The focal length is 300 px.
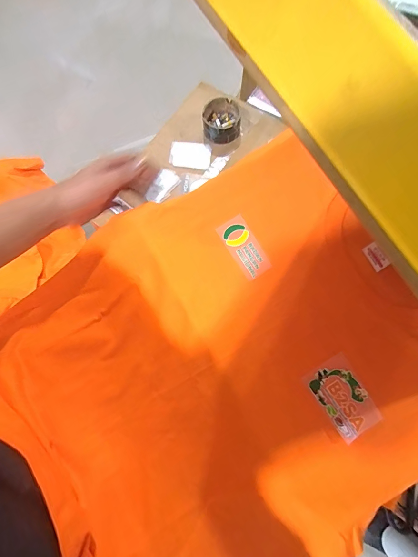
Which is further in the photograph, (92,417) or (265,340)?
(92,417)

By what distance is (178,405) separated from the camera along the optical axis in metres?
0.38

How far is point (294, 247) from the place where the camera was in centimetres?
36.1

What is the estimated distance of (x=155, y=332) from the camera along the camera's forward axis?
14.89 inches

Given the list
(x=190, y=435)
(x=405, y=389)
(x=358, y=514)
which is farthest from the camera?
(x=190, y=435)

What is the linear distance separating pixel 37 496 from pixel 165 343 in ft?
0.64

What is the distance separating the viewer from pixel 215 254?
14.21 inches

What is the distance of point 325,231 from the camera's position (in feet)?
1.19

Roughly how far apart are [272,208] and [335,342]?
0.560 ft

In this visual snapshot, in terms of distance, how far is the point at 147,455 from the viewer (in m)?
0.39

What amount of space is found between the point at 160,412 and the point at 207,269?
196 mm

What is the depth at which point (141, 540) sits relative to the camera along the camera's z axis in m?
0.38

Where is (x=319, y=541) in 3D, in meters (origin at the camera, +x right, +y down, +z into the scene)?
(0.106, 0.250, 0.291)

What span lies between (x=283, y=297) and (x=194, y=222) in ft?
0.46

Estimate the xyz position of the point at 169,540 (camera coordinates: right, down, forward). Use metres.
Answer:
(-0.050, 0.326, 0.380)

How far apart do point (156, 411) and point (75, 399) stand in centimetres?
10.9

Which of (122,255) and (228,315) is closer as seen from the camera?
(228,315)

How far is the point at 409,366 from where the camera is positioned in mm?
321

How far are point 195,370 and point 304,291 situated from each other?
6.01 inches

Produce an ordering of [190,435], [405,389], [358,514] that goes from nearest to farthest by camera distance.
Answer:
[358,514]
[405,389]
[190,435]

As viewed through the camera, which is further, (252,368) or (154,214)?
(154,214)

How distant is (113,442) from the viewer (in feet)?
1.30

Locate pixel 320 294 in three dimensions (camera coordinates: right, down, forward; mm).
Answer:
(125, 18, 341)
